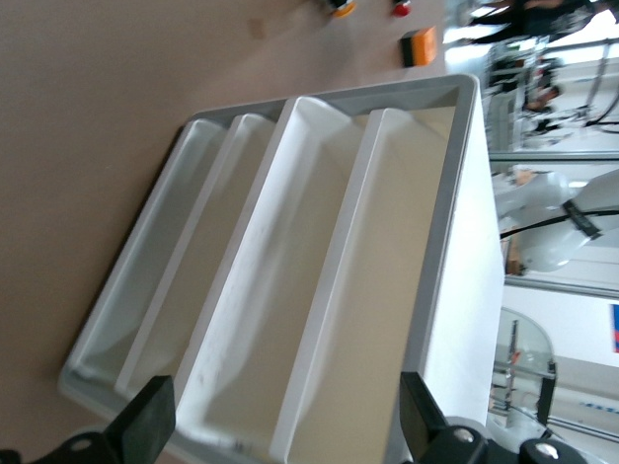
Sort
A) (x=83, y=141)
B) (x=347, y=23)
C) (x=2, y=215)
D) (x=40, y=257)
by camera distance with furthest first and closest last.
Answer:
(x=347, y=23)
(x=83, y=141)
(x=40, y=257)
(x=2, y=215)

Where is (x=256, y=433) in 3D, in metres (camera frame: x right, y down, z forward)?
(-0.032, 0.123, 0.229)

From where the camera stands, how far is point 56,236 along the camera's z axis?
30.6 centimetres

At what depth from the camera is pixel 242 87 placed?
19.06 inches

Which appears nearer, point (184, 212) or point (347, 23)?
point (184, 212)

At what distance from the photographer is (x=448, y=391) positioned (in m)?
0.231

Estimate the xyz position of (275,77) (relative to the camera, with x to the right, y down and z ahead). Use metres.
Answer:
(-0.047, -0.218, 0.542)

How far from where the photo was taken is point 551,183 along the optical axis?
79.2 centimetres

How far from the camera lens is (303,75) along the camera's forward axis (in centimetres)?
60.1

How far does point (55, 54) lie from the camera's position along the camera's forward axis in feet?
0.982

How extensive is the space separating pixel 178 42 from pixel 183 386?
0.338 meters

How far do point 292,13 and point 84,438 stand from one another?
602 mm

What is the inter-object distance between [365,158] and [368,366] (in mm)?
139

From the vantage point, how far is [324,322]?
0.755ft

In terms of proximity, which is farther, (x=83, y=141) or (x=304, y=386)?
(x=83, y=141)

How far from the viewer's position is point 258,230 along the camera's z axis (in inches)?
11.03

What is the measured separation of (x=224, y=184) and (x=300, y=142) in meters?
0.076

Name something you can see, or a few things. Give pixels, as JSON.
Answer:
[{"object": "drawer", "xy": [414, 244]}]
